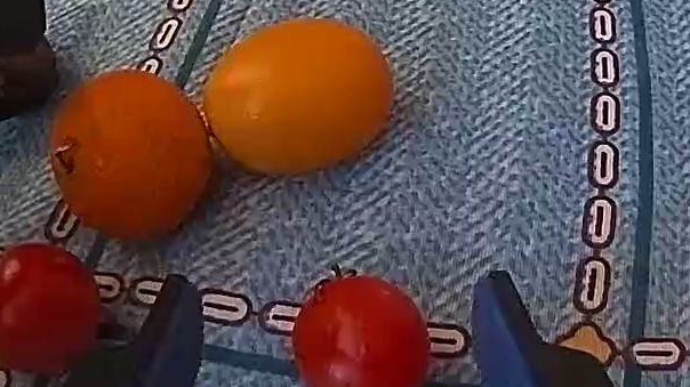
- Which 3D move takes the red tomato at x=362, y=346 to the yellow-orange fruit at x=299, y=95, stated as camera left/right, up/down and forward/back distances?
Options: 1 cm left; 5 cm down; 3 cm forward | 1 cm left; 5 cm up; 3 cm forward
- 1 cm left; 5 cm up; 3 cm forward
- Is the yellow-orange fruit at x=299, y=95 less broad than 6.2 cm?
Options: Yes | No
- Yes
